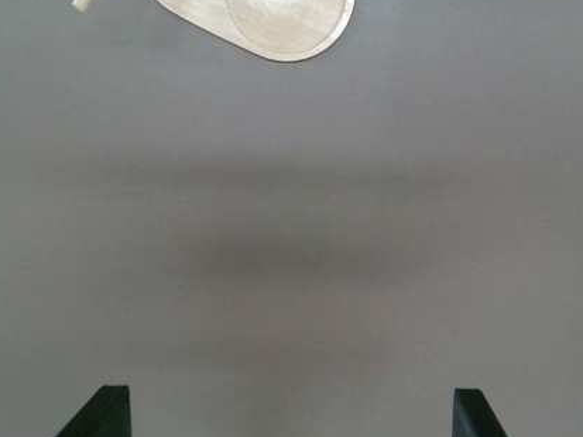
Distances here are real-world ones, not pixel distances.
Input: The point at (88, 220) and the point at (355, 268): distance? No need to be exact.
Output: approx. 30cm
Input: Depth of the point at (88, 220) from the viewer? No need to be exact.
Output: approx. 61cm
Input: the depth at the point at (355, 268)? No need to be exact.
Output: approx. 62cm
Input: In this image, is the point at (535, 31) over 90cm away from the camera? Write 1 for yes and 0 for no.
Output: 0
